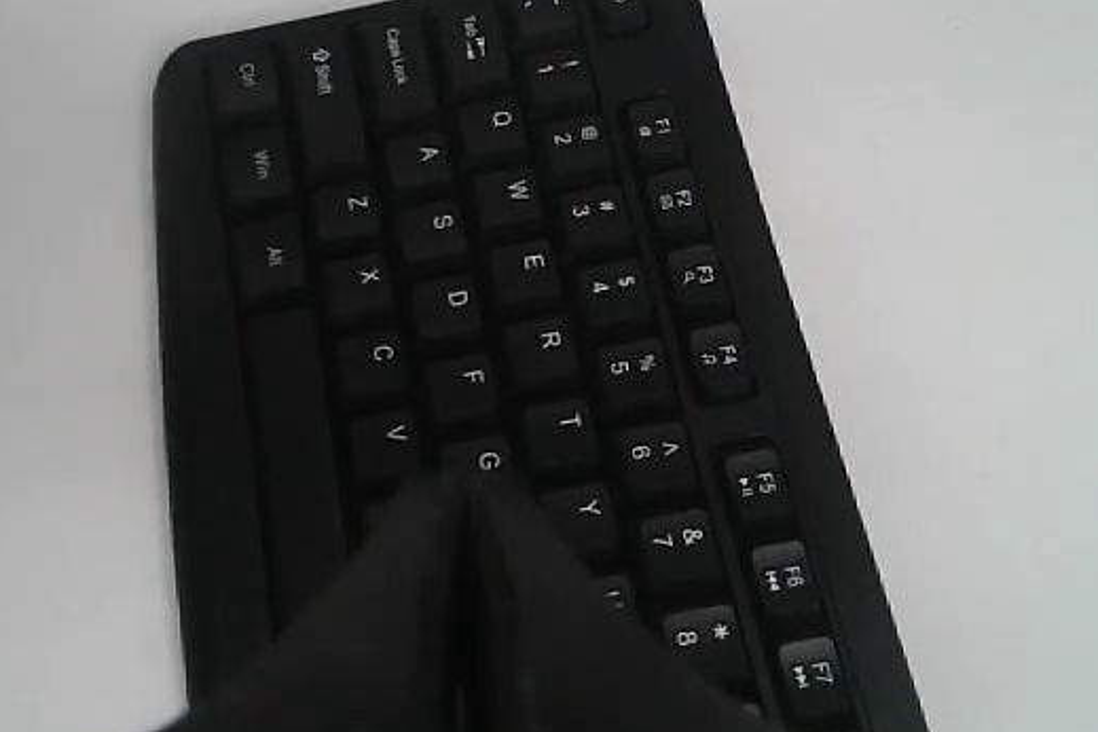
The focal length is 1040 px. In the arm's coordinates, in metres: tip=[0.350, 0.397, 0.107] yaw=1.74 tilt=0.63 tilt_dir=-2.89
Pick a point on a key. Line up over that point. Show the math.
Key: at (269, 250)
Where the gripper would land: (474, 601)
Offset right in the image ≈ -0.048 m
Offset up in the image ≈ 0.078 m
Image right, in the arm's axes = (cos(yaw), sin(yaw)) = (cos(1.74), sin(1.74)) = (-0.168, 0.986)
Image up, in the arm's axes = (-sin(yaw), cos(yaw)) = (-0.986, -0.168)
Move = offset right × image right + offset up × image up = -0.048 × (-0.168, 0.986) + 0.078 × (-0.986, -0.168) = (-0.069, -0.060) m
New position = tip + move = (0.350, 0.397) + (-0.069, -0.060) = (0.281, 0.337) m
Length of the move = √((-0.069)² + (-0.060)²) = 0.091 m
Already lined up (within 0.02 m)? 0.091 ≥ 0.02, so no
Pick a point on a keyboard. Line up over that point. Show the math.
Keyboard: at (462, 223)
Where the gripper would land: (474, 601)
Offset right in the image ≈ -0.003 m
Offset up in the image ≈ 0.085 m
Image right, in the arm's axes = (cos(yaw), sin(yaw)) = (cos(1.74), sin(1.74)) = (-0.168, 0.986)
Image up, in the arm's axes = (-sin(yaw), cos(yaw)) = (-0.986, -0.168)
Move = offset right × image right + offset up × image up = -0.003 × (-0.168, 0.986) + 0.085 × (-0.986, -0.168) = (-0.083, -0.017) m
New position = tip + move = (0.350, 0.397) + (-0.083, -0.017) = (0.267, 0.380) m
Length of the move = √((-0.083)² + (-0.017)²) = 0.085 m
Already lined up (within 0.02 m)? 0.085 ≥ 0.02, so no
